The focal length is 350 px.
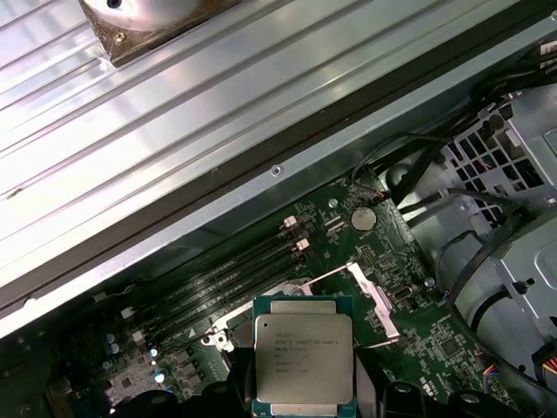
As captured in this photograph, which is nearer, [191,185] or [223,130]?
[191,185]

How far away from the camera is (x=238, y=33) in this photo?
329mm

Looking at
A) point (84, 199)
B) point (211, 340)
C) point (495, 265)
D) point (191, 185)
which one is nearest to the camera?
point (191, 185)

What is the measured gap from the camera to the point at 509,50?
14.4 cm

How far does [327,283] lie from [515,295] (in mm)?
128

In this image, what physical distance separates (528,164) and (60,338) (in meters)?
0.371

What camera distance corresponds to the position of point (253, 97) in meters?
0.322

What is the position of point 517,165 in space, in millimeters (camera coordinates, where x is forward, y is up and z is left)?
(226, 32, -159)

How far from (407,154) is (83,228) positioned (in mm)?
302

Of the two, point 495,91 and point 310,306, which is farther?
point 495,91

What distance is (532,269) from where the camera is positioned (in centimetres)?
19.9

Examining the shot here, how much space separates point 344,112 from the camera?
0.143 meters

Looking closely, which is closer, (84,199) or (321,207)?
(321,207)

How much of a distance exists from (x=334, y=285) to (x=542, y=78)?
19.4 cm

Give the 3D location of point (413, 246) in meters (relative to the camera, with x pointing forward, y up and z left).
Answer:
(0.284, -0.026, -0.113)

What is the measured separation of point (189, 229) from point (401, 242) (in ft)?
0.658

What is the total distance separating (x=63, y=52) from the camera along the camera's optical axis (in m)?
0.334

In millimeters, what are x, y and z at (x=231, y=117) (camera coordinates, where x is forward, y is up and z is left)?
(321, 89, 42)

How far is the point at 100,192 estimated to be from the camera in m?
0.319

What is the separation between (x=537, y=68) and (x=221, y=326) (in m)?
0.278

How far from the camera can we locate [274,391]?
5.66 inches

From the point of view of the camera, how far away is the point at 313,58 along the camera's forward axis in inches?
12.71

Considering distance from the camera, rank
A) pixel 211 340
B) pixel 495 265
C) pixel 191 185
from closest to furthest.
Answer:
pixel 191 185, pixel 495 265, pixel 211 340
